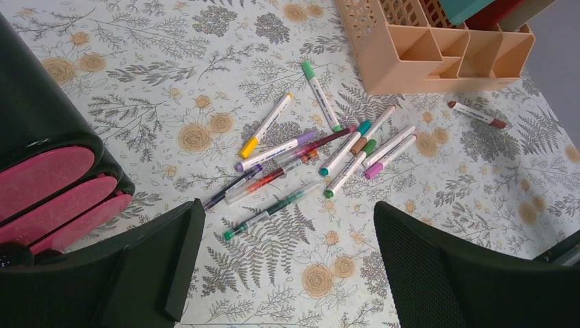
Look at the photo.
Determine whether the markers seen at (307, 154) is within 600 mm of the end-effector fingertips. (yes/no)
yes
